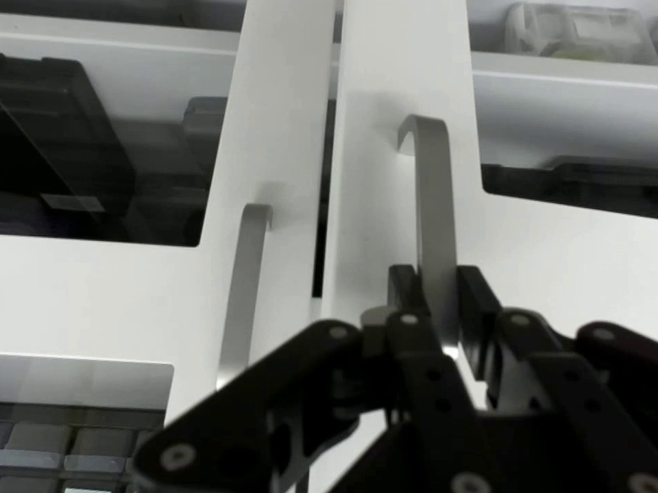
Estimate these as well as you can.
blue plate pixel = not in frame
sensor-to-grey bar handle at (432, 192) distance = 181 mm
